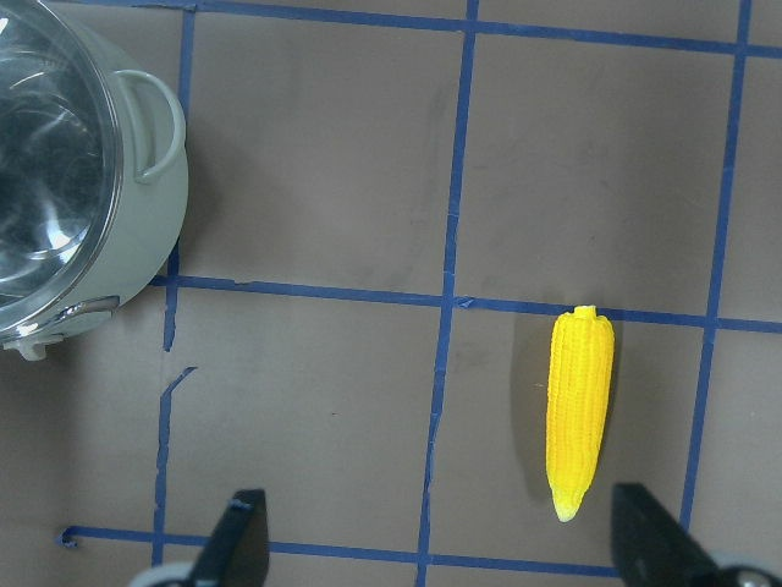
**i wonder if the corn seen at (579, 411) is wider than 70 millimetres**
no

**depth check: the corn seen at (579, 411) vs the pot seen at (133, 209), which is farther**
the corn

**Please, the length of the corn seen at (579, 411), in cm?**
18.3 centimetres

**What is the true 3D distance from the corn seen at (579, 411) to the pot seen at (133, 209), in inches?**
14.4 inches

